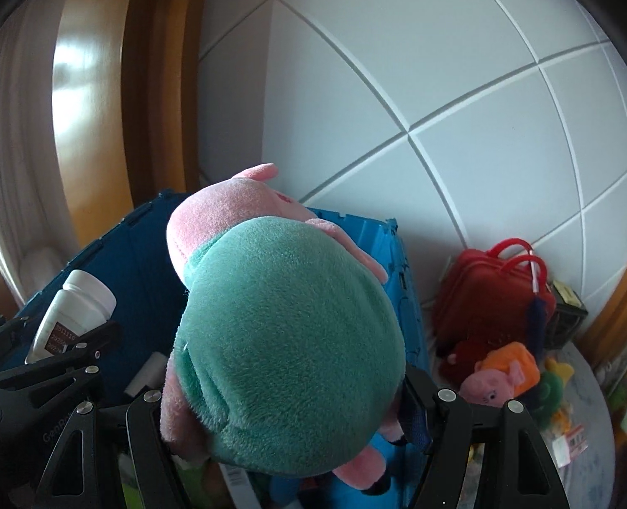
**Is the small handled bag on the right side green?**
No, it's red.

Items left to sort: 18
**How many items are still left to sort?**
18 items

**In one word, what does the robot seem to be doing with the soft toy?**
Picking

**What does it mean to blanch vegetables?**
Boil briefly, then cool in ice water.

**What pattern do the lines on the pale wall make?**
The lines cross diagonally, splitting the wall into large tile-like shapes.

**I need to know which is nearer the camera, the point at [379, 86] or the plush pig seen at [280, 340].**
The plush pig seen at [280, 340]

